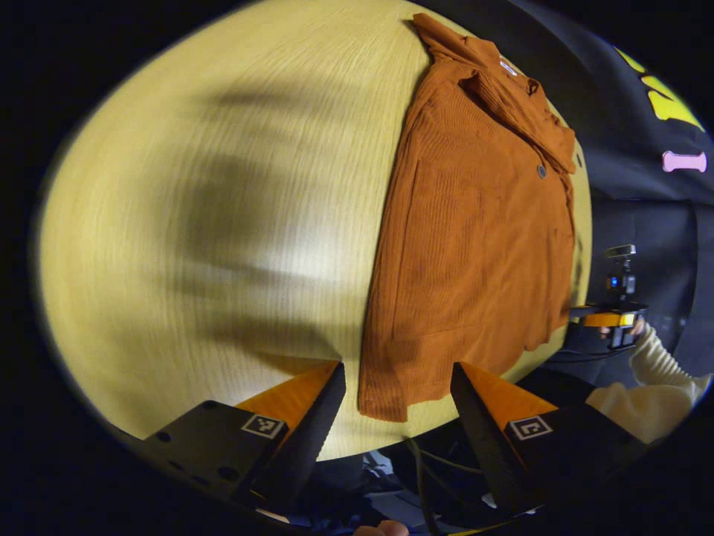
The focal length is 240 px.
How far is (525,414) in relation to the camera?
63 millimetres

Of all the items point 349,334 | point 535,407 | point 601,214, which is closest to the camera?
point 535,407

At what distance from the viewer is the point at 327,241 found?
0.143 meters

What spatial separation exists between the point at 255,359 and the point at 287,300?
4.9 cm

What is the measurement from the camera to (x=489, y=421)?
66mm

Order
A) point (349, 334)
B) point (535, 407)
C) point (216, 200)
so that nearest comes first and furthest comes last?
point (535, 407), point (216, 200), point (349, 334)

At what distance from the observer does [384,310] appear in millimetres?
159

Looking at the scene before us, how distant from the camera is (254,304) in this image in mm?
128

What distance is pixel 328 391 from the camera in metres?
0.107

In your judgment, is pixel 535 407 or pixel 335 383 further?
pixel 335 383

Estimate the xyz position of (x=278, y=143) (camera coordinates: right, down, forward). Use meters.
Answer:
(-0.052, -0.085, 0.121)

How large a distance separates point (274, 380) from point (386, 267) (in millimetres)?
116

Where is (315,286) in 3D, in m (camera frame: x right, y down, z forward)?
(-0.025, 0.012, 0.143)

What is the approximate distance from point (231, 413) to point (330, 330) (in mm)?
90

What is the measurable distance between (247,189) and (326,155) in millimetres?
55

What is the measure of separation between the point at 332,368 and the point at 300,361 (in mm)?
25

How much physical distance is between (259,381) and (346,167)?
0.545 feet

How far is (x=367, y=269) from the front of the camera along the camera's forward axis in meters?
0.155

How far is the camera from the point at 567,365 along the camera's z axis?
40.0 cm

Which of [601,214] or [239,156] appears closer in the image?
[239,156]

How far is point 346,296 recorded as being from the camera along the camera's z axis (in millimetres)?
152

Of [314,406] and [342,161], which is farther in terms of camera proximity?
[342,161]

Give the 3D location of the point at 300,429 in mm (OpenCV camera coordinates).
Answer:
(-27, 71, 72)
